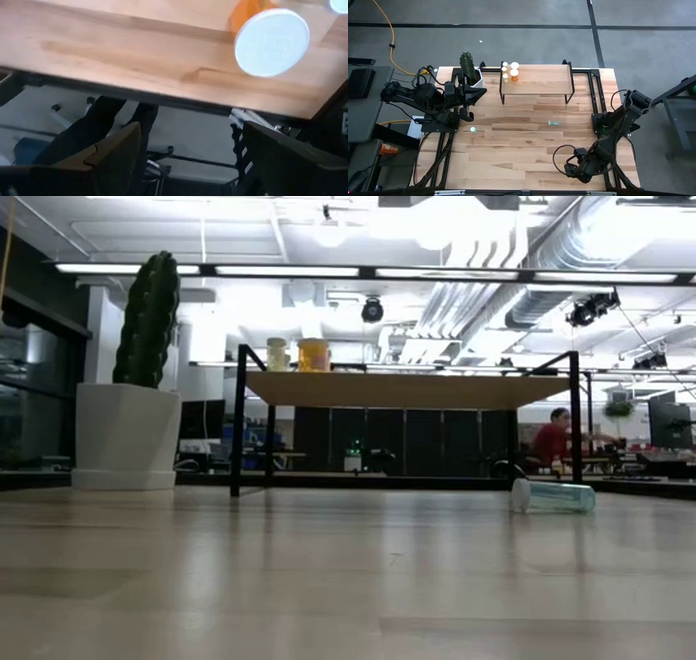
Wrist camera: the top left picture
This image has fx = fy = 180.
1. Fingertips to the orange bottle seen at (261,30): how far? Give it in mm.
73
